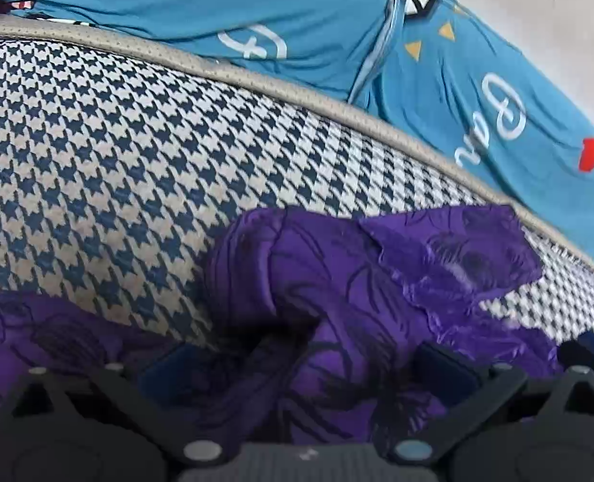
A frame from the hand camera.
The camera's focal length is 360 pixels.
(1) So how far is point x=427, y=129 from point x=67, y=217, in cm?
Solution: 36.8
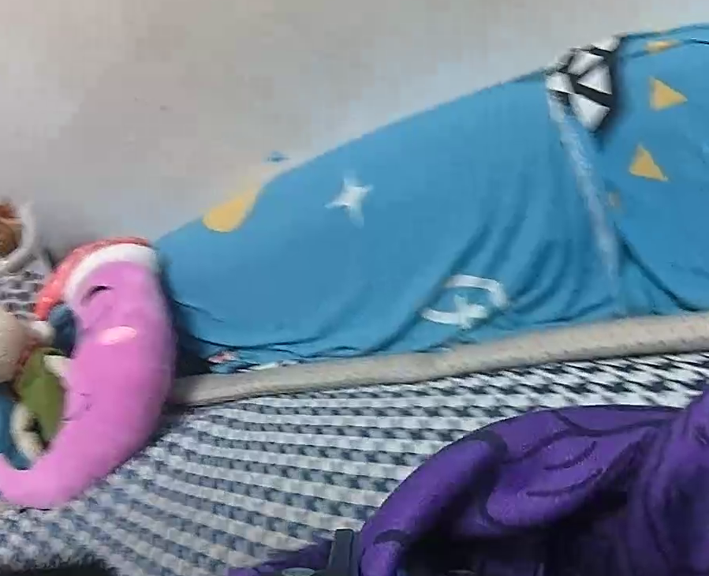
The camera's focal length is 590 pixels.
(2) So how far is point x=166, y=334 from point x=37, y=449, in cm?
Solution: 26.8
